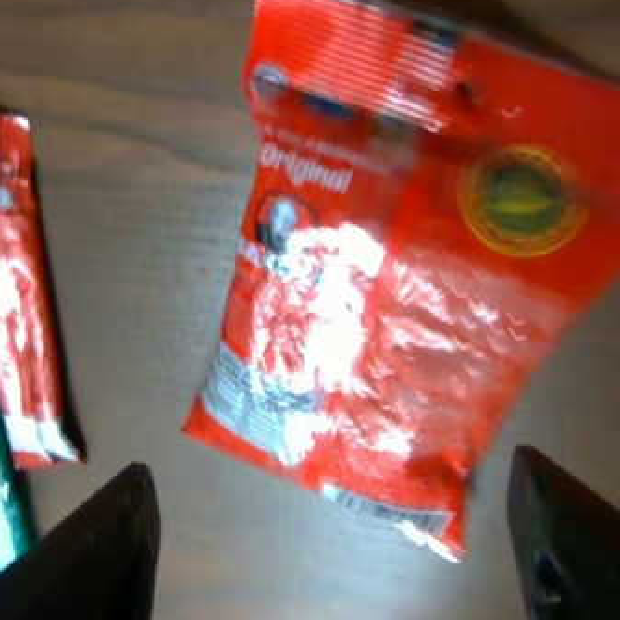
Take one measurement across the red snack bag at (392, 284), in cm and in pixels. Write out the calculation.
True size ≈ 14.1 cm
Endpoints: (316, 491), (484, 38)
Apparent size = √((484 − 316)² + (491 − 38)²) = 483 px
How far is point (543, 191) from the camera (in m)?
0.147
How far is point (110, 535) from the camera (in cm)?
7.1
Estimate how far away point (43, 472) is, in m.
0.278
